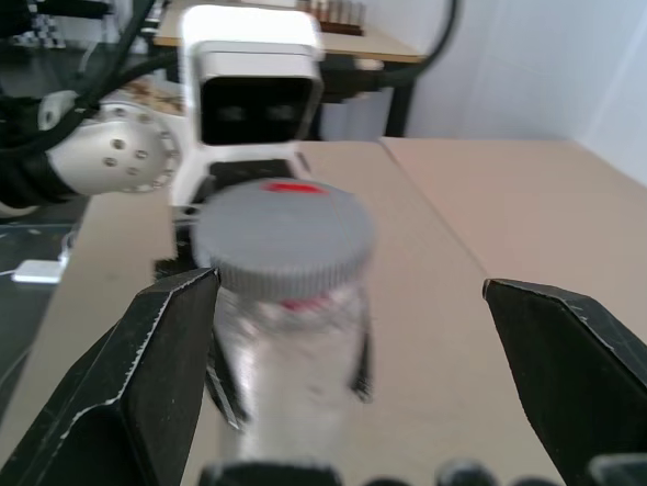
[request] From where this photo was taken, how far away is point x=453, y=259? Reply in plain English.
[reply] Approximately 45.2 centimetres.
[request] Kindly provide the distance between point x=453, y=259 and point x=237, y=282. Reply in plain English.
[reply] It comes to 38.3 centimetres.
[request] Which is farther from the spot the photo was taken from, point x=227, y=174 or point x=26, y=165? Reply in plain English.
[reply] point x=26, y=165
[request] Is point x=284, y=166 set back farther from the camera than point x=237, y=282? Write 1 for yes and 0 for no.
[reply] 1
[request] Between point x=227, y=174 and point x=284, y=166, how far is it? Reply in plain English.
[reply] About 2.3 centimetres apart.
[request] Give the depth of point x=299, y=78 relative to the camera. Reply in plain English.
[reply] Depth: 14.6 centimetres.
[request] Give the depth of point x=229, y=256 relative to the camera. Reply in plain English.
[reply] About 10.4 centimetres from the camera.
